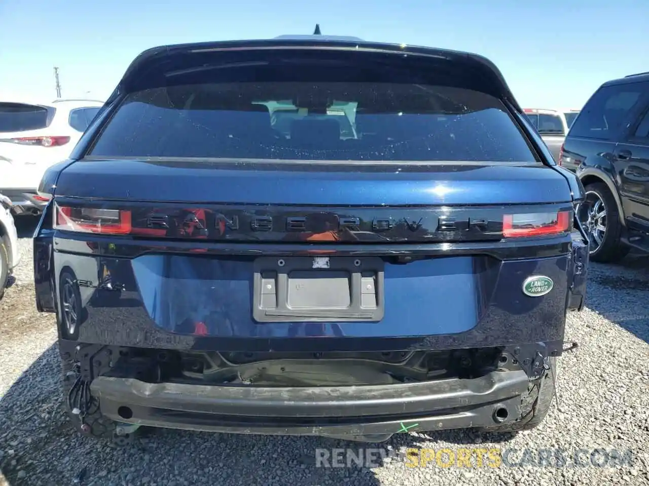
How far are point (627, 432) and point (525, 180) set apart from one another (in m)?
1.73

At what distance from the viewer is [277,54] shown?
88.1 inches

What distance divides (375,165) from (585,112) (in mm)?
5271

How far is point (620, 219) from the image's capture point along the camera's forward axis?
5.37m

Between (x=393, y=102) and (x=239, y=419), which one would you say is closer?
(x=239, y=419)

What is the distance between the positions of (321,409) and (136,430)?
3.57 feet

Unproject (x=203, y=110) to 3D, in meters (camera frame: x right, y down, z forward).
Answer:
(-0.53, -0.57, 2.19)

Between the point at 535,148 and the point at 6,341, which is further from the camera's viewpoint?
the point at 6,341

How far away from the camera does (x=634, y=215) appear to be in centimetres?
510

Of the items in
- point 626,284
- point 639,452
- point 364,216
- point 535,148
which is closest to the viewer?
point 364,216

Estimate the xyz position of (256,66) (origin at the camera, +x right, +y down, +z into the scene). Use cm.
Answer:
(-30, -79, 226)

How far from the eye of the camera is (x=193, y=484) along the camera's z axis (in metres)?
2.31

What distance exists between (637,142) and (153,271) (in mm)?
5097

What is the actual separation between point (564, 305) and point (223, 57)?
1758mm

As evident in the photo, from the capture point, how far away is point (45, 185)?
195 centimetres

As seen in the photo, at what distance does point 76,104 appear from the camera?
7.47m

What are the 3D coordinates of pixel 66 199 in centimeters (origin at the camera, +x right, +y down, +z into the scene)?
(-93, -16, 183)

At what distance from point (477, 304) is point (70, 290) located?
4.91 ft

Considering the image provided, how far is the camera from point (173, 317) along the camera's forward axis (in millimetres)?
1791

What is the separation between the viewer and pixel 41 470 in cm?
235

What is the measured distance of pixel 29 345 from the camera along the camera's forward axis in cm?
370

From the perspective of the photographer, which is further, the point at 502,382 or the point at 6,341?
the point at 6,341

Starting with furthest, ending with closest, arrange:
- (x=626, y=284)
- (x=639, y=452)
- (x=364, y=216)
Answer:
(x=626, y=284)
(x=639, y=452)
(x=364, y=216)
